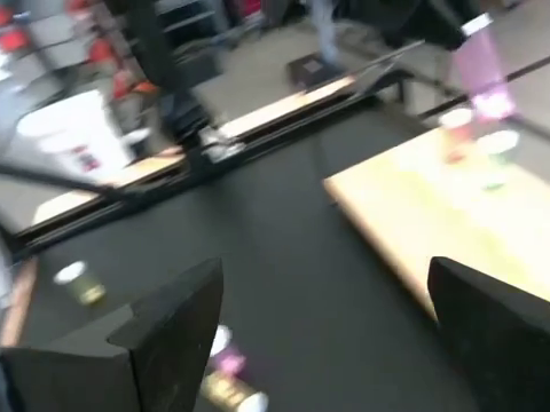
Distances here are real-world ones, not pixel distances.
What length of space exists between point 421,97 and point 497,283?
2.501 metres

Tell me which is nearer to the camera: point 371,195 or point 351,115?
point 371,195

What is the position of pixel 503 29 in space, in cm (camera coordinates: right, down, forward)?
(171.3, -132.6, 268.7)

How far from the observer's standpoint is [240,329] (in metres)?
0.440

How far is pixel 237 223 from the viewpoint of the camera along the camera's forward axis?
1.914ft

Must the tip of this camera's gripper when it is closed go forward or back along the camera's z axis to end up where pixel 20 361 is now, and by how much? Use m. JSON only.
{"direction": "back", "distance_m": 0.070}

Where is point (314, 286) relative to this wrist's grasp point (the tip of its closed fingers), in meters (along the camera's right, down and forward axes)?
(0.034, 0.080, 0.345)

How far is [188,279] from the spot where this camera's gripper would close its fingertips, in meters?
0.041

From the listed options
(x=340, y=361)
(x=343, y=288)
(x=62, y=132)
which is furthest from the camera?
(x=62, y=132)

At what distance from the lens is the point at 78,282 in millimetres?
519

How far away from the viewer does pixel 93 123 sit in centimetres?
218.0

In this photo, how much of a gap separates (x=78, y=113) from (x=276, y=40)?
7.706 feet

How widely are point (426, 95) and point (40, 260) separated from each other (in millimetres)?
2299

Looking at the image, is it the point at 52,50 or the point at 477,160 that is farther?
the point at 52,50

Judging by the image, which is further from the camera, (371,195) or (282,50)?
(282,50)

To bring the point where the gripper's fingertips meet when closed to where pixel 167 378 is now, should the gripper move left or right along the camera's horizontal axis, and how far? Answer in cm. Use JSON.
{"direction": "left", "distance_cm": 3.5}

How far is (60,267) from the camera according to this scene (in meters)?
0.634

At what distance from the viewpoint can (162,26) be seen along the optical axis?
55.5cm

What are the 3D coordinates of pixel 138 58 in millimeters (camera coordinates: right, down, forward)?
(-201, -217, 552)

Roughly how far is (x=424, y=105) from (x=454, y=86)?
271 mm

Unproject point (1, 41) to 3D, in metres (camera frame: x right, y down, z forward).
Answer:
(-1.561, -0.940, 2.164)

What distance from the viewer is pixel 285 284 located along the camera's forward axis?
1.537 feet

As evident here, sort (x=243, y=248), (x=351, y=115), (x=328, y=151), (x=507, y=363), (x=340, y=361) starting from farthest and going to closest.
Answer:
(x=351, y=115) → (x=328, y=151) → (x=243, y=248) → (x=340, y=361) → (x=507, y=363)

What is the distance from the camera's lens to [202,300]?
87 mm

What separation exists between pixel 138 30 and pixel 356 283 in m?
0.449

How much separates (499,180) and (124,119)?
2778 mm

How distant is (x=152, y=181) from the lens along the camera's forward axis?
729 millimetres
